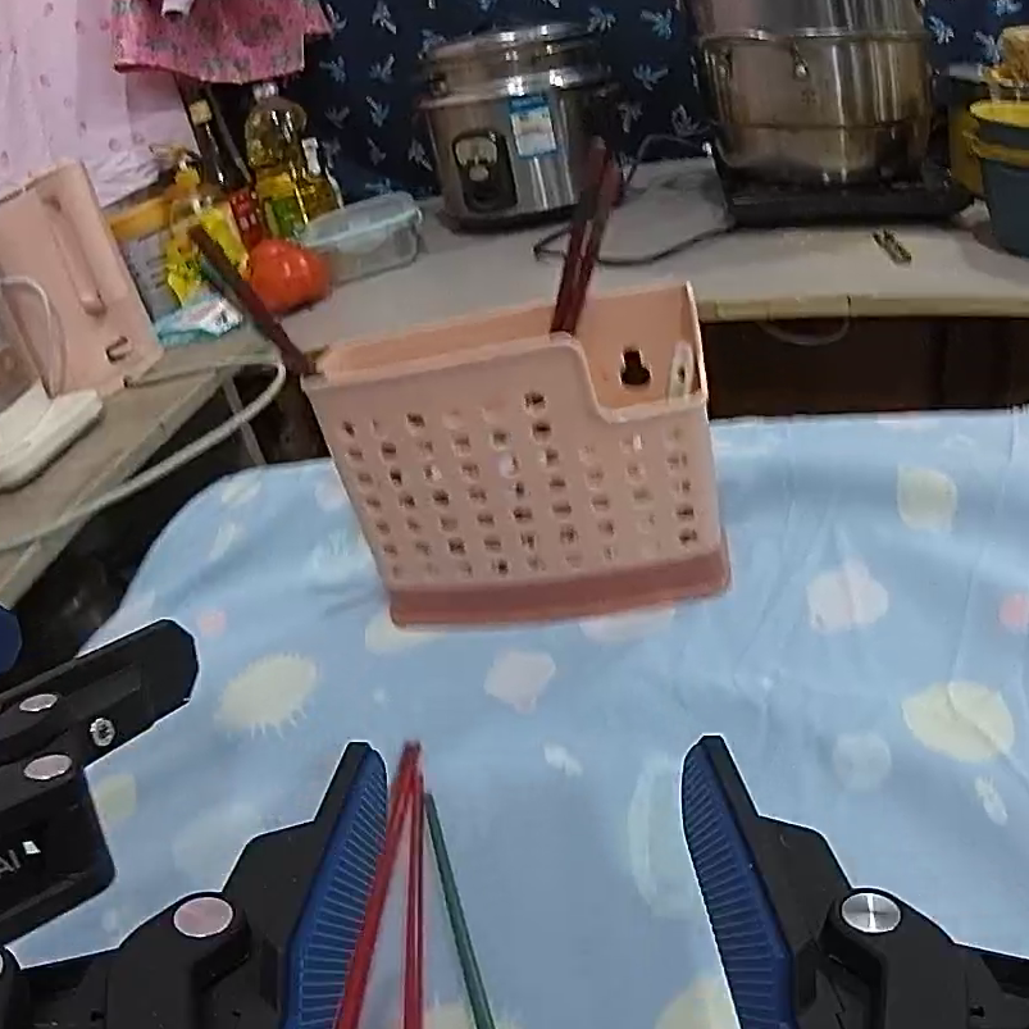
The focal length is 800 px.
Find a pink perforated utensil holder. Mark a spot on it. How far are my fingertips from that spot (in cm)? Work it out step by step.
Where the fingertips would meet: at (541, 787), depth: about 12.9 cm
Pink perforated utensil holder: at (526, 473), depth: about 36.5 cm
Ahead = object depth - fingertip depth = 36.5 - 12.9 = 23.6 cm
Right of the fingertips: about -0.5 cm
Down from the fingertips: about -8.0 cm
Distance = sqrt(ahead^2 + right^2 + down^2) = sqrt(23.6^2 + (-0.5)^2 + (-8.0)^2) = 24.9 cm
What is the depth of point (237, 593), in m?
0.485
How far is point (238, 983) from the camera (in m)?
0.070
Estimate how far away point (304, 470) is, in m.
0.545
